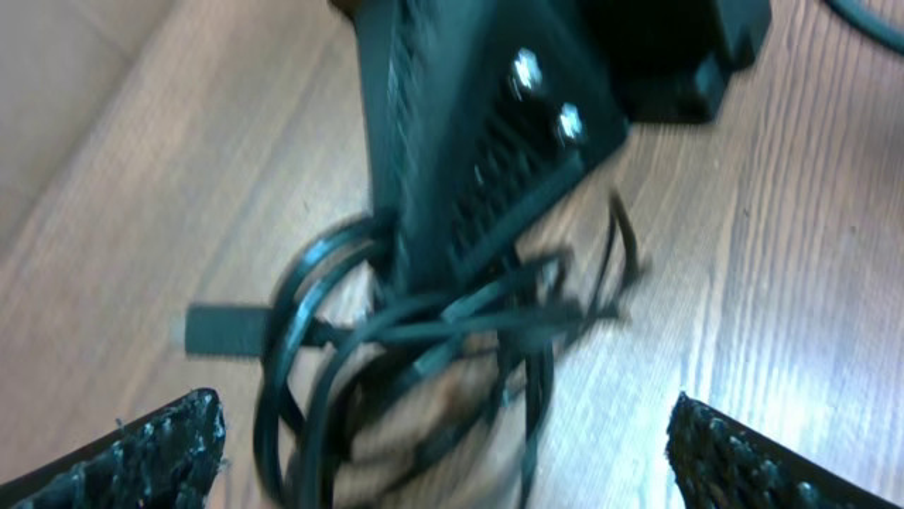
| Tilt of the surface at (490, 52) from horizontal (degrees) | 50 |
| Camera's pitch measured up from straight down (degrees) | 13 |
